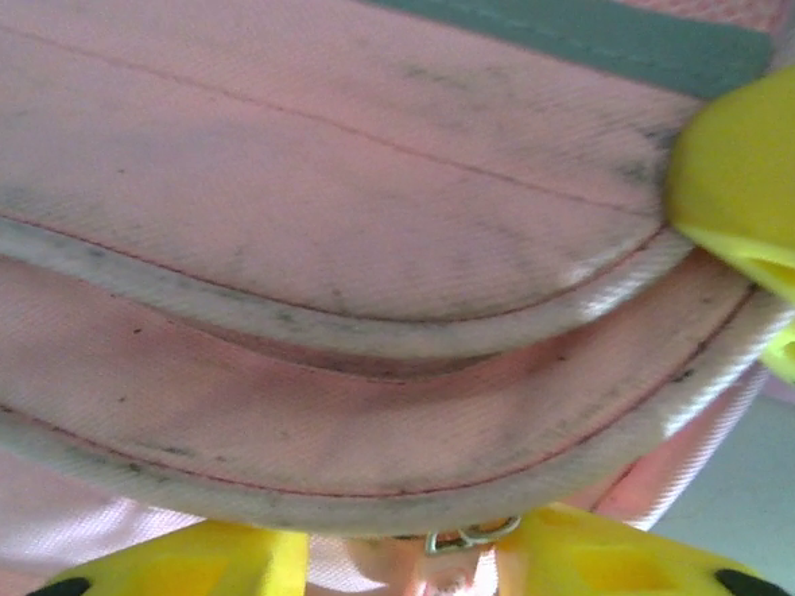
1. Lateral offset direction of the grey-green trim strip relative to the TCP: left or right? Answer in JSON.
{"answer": "right"}
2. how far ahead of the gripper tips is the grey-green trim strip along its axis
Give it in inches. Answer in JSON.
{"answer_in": 0.3}
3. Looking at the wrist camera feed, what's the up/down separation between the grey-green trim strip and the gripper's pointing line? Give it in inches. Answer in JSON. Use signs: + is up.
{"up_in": 2.9}
